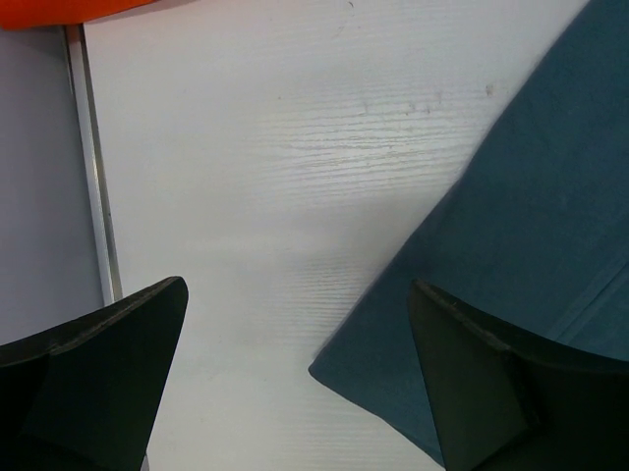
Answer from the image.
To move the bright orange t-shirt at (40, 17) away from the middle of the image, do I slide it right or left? left
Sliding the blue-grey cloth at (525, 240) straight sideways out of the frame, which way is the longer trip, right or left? left
